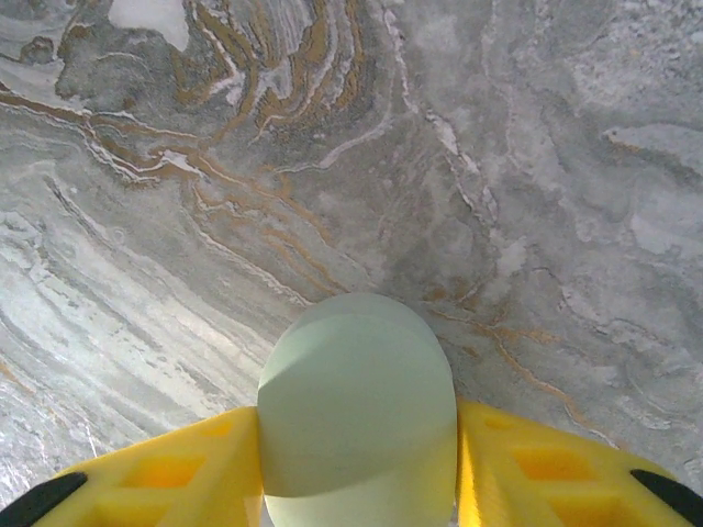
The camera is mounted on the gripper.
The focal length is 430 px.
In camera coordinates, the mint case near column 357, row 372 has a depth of 80 mm.
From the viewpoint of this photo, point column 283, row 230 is 107 mm away.
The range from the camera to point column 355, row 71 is 98 mm.
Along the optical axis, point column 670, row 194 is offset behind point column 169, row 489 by 32 mm.
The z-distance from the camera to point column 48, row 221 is 117 mm.
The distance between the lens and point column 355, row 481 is 81 mm.
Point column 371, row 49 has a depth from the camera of 96 mm.
